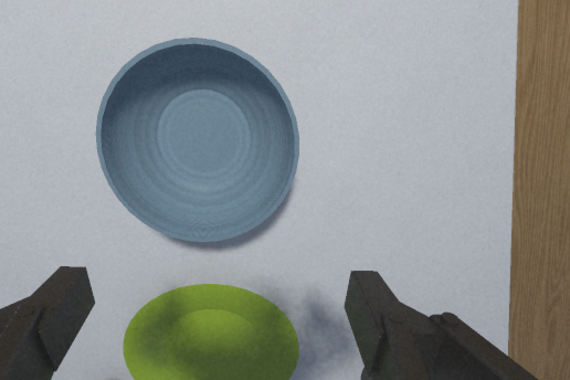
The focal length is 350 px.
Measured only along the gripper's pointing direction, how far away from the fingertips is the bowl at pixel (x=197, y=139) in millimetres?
155 mm

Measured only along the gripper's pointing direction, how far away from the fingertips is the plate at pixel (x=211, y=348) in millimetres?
146 mm

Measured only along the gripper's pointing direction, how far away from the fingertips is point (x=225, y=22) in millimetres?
163 mm

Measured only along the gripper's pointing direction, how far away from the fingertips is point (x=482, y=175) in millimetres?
166 mm

